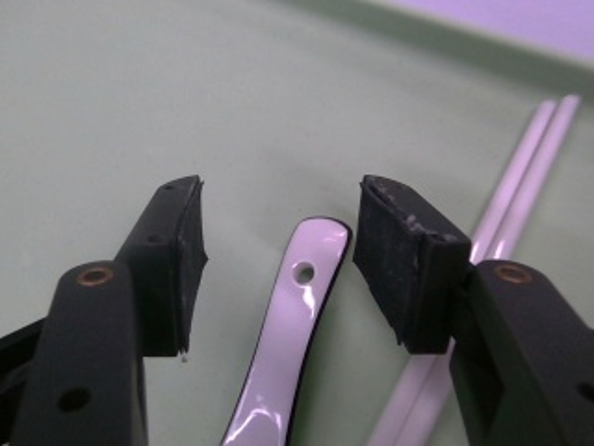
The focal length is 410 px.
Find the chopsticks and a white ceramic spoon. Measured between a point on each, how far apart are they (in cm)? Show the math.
Chopsticks: at (507, 184), depth ≈ 10.8 cm
White ceramic spoon: at (286, 326), depth ≈ 11.7 cm
Difference in the image plane ≈ 7.1 cm
Depth difference = 11.7 - 10.8 = 0.9 cm
Straight-line distance = √(difference in the image plane² + depth difference²) = √(7.1² + 0.9²) = 7.2 cm
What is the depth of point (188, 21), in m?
0.172
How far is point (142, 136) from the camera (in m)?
0.161
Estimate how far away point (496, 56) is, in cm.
11.6
